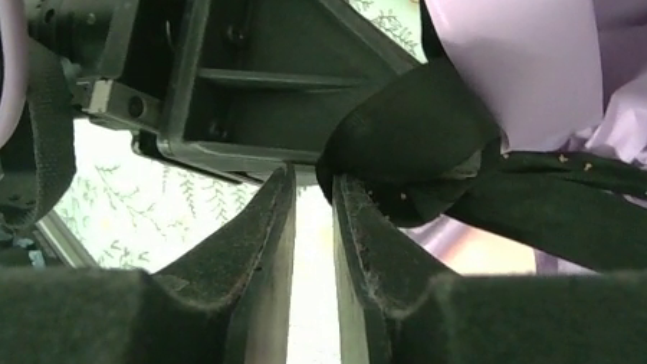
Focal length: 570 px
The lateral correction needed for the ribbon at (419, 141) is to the right.
